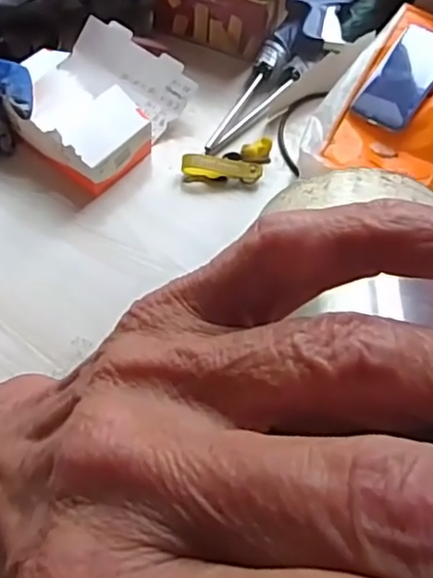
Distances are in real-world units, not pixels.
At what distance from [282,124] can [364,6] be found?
23.7 cm

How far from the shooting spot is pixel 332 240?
4.32 inches

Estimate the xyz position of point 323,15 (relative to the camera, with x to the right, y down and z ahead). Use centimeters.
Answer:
(15.5, -39.8, 88.1)

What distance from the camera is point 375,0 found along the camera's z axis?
3.047 ft

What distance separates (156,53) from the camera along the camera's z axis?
0.850 m

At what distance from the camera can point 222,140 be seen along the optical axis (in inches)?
33.75

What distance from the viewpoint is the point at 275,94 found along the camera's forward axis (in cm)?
87.9

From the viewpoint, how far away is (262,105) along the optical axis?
0.877m

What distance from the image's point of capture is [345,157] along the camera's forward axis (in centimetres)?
80.2

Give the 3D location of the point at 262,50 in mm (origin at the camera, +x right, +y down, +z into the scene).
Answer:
(67, -353, 898)

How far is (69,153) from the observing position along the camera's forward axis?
76.4 centimetres

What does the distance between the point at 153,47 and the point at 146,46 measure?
1.1 cm

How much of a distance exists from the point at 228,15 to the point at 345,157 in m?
0.281

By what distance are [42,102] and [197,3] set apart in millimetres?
285

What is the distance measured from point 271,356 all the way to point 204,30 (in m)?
0.910

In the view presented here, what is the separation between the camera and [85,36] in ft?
2.894

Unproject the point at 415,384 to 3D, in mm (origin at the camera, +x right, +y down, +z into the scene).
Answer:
(30, 14, 99)
